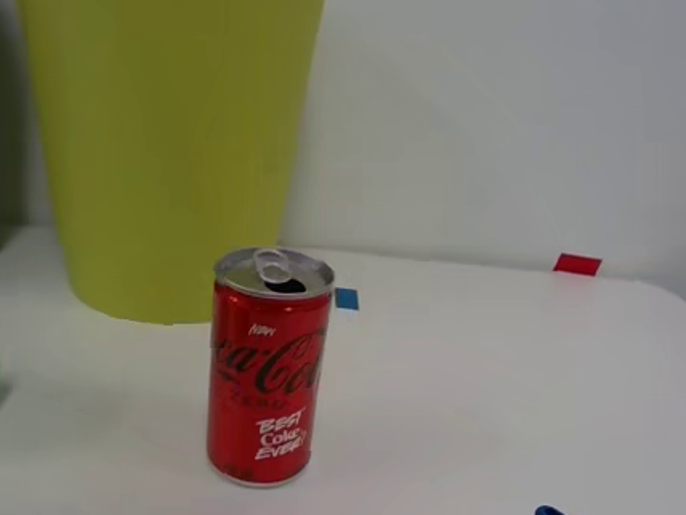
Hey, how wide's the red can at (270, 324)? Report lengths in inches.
Just about 1.9in.
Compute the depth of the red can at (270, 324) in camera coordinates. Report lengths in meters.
It's 0.259m away.
